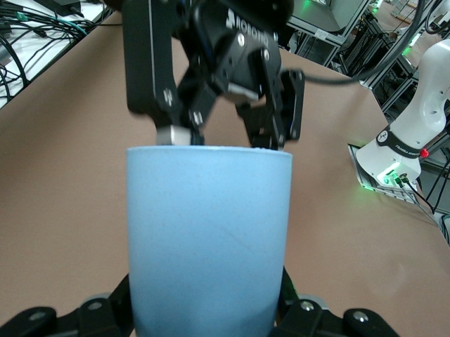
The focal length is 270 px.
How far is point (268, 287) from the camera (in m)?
0.13
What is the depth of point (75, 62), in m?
0.73
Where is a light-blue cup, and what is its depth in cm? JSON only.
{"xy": [208, 206], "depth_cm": 11.0}
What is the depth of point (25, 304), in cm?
37.8
